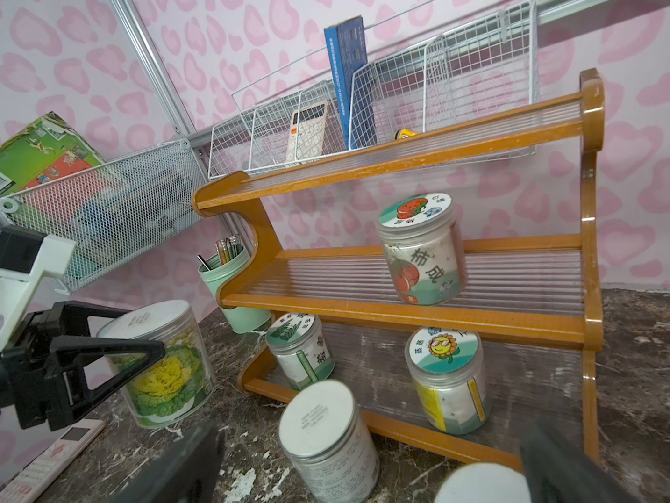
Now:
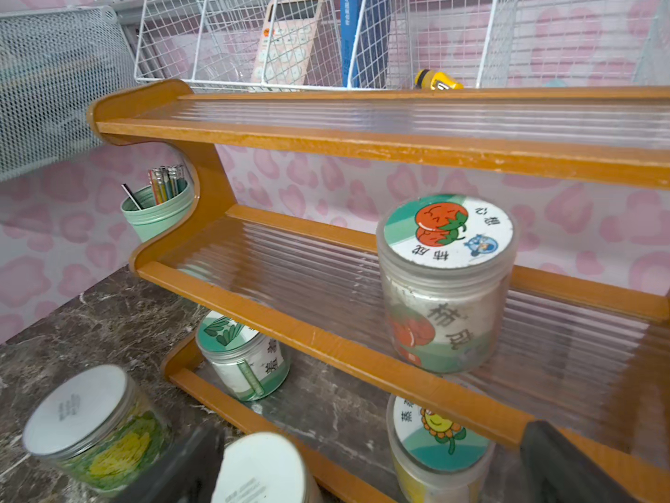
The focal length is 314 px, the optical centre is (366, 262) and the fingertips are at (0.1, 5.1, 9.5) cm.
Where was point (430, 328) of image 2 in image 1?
[415, 270]
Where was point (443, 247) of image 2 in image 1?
[412, 217]
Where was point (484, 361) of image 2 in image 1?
[459, 292]
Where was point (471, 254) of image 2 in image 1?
[427, 215]
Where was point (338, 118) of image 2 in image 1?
[345, 165]
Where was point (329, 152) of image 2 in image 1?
[342, 181]
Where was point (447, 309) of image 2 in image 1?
[420, 252]
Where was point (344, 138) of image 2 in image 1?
[348, 170]
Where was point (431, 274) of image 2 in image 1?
[405, 230]
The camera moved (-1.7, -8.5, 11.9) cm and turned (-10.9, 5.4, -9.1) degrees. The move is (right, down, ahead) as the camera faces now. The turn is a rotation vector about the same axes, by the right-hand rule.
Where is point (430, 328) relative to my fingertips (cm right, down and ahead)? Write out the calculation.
In image 1: (415, 270)
Lens distortion: small
With the camera's turn undone = (415, 270) rotated by (10.9, -5.4, 9.1) degrees = (388, 216)
Shift in y = 216 - 328 = -112 px
Pixels from centre = 216 - 262 = -46 px
Depth = (focal length * move down - pixels from centre * move ahead) / shift = (314 * (-8.5) - (-46) * 11.9) / (-112) = (-2669 - (-547.4)) / (-112) = -2121.6 / (-112) = 18.9 cm
Right of the camera ~ 3.8 cm
Down from the camera ~ 3.7 cm
Offset = (right, down, depth) - fingertips = (3.8, 3.7, 18.9) - (0.1, 5.1, 9.5) = (3.7, -1.4, 9.4) cm
Is that point where the fingertips would close? no
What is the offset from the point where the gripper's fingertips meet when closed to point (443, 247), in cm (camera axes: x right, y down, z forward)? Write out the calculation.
In image 1: (412, 217)
Lens distortion: small
With the camera's turn undone = (412, 217) rotated by (10.9, -5.4, 9.1) degrees = (395, 161)
Shift in y = 161 - 247 = -86 px
Pixels from centre = 161 - 262 = -101 px
Depth = (focal length * move down - pixels from centre * move ahead) / shift = (314 * (-8.5) - (-101) * 11.9) / (-86) = (-2669 - (-1201.9)) / (-86) = -1467.1 / (-86) = 17.1 cm
Right of the camera = (x - centre x) * depth / focal length = (443 - 366) * 17.1 / 314 = 4.2 cm
Down from the camera = (y - centre y) * depth / focal length = (247 - 262) * 17.1 / 314 = -0.8 cm
Offset = (right, down, depth) - fingertips = (4.2, -0.8, 17.1) - (0.1, 5.1, 9.5) = (4.1, -5.9, 7.6) cm
Is that point where the fingertips would close? no
